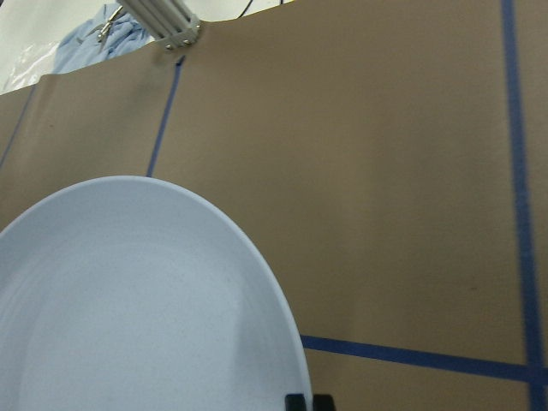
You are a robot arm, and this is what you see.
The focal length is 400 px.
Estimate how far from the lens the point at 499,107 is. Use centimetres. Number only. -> 31.8
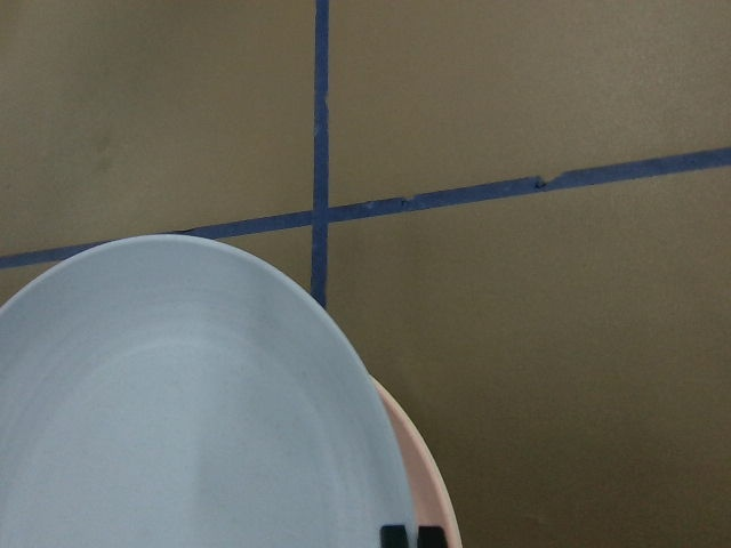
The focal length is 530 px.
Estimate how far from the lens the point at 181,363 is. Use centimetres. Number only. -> 20.5
